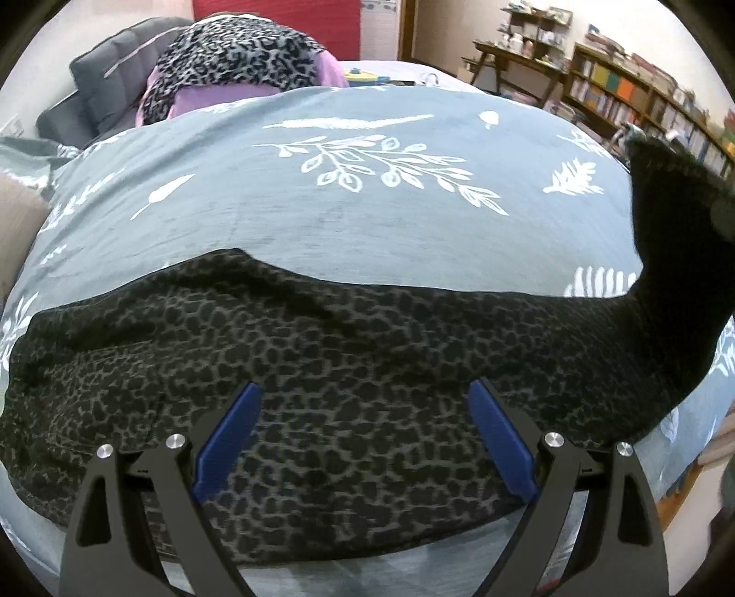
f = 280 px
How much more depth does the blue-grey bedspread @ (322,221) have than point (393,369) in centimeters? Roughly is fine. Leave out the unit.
10
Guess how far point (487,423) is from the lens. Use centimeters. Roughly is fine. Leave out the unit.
9
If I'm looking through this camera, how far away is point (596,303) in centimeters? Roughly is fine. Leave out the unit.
20
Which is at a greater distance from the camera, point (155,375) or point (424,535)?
point (155,375)
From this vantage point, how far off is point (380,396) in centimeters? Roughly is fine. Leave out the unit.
17
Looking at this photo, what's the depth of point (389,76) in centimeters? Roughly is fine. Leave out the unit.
138
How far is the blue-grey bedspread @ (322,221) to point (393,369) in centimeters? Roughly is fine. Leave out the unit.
17
